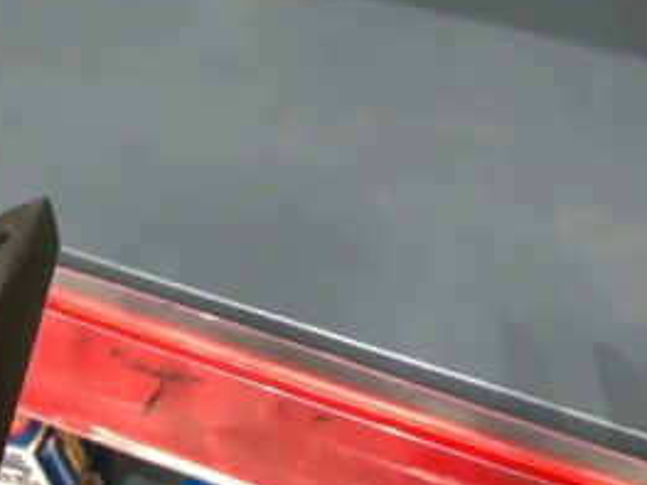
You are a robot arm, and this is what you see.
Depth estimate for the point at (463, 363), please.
0.209 meters.
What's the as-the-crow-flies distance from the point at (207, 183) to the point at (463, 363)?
0.092 meters.
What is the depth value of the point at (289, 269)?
0.222 meters.
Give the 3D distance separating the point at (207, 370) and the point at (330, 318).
0.035 meters.
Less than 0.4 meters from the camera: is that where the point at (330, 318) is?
Yep.
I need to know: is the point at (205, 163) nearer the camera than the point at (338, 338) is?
Nope.
